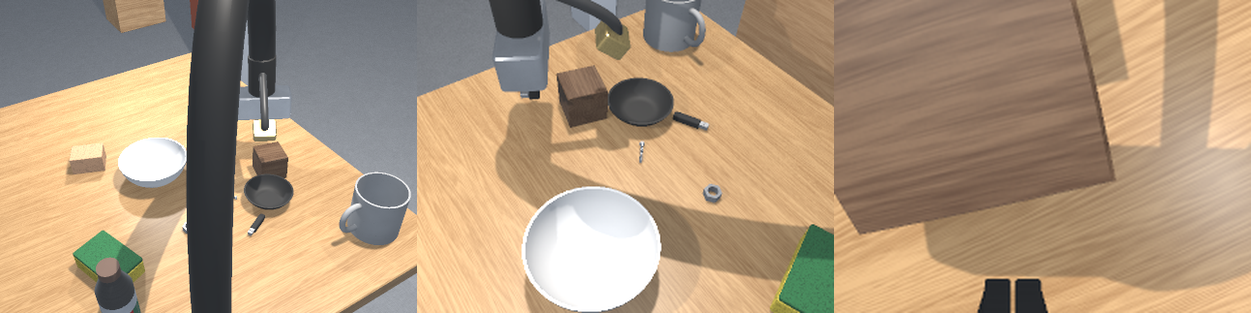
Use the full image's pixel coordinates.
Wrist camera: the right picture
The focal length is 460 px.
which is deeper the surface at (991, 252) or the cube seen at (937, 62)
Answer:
surface at (991, 252)
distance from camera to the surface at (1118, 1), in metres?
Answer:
0.117
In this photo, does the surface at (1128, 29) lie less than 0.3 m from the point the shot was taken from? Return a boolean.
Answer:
true
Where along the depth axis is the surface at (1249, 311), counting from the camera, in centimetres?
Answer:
19.4
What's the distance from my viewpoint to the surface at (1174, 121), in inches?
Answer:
5.4
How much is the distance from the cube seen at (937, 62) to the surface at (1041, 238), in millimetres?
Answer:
104
